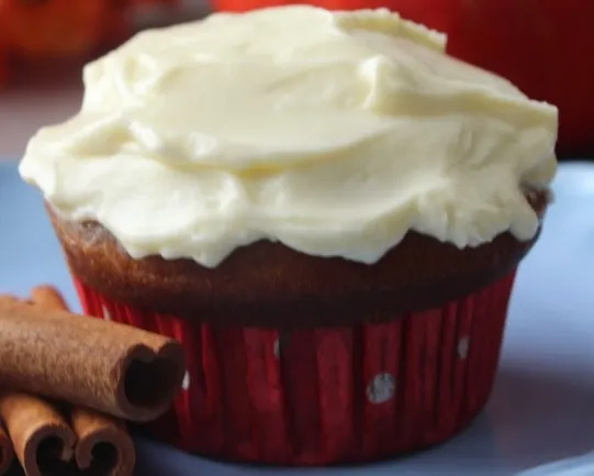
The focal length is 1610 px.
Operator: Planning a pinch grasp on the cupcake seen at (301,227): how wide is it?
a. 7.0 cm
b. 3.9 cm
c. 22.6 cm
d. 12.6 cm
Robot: a
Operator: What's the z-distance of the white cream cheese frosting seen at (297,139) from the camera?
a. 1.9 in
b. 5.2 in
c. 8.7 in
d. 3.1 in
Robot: c
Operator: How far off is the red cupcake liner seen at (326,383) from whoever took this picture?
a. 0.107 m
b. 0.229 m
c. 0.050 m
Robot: b
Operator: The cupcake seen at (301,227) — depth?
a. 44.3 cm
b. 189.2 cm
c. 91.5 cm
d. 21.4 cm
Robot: d
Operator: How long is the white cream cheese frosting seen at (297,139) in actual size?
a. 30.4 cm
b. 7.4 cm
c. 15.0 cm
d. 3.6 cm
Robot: b
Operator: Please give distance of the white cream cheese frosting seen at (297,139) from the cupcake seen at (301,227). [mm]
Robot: 14 mm
